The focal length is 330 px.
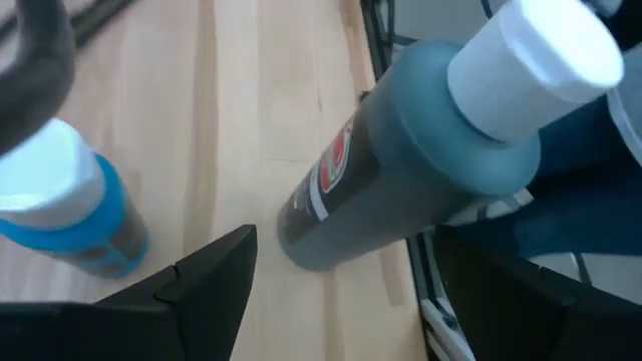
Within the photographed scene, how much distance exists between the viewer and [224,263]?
0.08 metres

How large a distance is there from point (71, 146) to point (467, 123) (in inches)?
3.91

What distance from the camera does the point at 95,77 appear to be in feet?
0.63

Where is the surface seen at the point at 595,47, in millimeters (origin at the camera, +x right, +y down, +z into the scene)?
(55, -28, 65)

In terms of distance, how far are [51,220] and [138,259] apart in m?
0.08

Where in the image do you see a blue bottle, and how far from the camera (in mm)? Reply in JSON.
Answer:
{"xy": [69, 205], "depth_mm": 84}

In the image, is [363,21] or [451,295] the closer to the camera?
[451,295]

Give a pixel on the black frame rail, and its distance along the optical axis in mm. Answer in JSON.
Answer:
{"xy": [432, 300], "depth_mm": 215}

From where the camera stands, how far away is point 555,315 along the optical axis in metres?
0.06

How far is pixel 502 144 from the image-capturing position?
3.04 inches

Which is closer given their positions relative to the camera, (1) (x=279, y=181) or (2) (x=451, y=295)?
(2) (x=451, y=295)

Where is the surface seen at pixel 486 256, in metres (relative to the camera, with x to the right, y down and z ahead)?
(0.041, 0.018, 0.081)

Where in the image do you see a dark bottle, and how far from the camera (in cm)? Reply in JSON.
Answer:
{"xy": [402, 171], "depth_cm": 8.6}

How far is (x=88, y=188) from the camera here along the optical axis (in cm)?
8.8

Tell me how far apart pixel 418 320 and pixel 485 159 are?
0.531 feet

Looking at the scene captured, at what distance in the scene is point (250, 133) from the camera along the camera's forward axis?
215 millimetres

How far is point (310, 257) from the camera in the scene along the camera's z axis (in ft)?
0.55

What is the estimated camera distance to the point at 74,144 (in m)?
0.08

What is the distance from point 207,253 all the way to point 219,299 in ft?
0.04

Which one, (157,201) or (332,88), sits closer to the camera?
(157,201)
